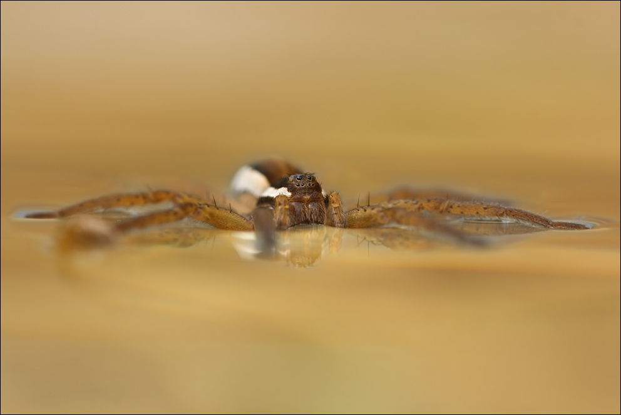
Input: Compute the depth of the spider @ (292, 206) in camera coordinates. Give it in cm.
Output: 8.5 centimetres
